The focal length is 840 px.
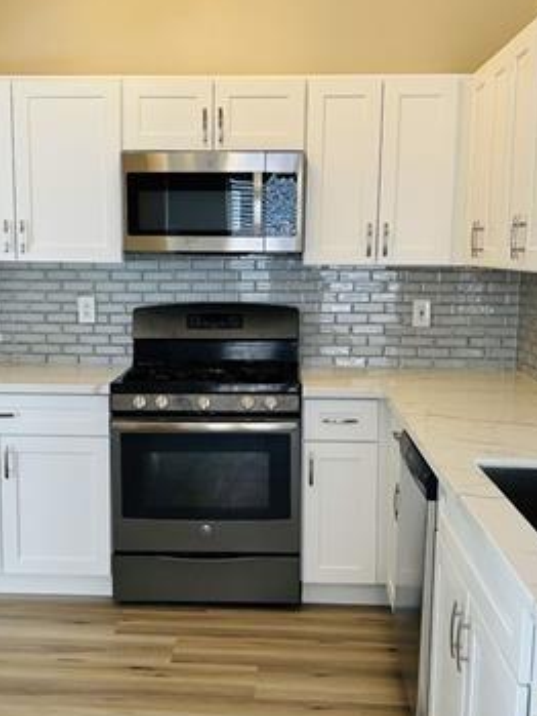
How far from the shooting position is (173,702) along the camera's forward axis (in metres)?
2.72

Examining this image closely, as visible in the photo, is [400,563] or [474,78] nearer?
[400,563]

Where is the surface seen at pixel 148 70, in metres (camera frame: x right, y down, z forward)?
(-0.55, -1.30, 3.81)

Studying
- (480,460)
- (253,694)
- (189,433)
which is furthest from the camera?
(189,433)

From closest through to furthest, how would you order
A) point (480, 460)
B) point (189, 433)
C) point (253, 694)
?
point (480, 460), point (253, 694), point (189, 433)

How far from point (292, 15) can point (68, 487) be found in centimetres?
230

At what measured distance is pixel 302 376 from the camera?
368 cm

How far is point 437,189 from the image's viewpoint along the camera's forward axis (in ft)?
11.8

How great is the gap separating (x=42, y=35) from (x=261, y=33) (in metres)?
1.00

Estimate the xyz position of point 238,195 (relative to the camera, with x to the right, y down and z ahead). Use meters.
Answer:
(-0.12, -0.66, 3.44)

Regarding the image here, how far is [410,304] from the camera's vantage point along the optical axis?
393cm

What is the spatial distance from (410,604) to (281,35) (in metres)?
2.55

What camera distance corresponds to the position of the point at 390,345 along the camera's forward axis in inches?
156

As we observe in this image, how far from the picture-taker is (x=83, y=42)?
380 cm

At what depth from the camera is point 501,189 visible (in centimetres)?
293

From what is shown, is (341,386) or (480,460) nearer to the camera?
(480,460)

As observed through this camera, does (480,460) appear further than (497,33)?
No

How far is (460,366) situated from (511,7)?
1602 mm

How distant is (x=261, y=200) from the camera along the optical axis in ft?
11.3

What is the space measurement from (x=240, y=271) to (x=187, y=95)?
0.83 meters

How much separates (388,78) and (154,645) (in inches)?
96.9

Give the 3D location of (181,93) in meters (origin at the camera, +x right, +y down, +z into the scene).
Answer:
(-0.37, -1.11, 3.52)

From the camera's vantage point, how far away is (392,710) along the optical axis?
2.70 meters
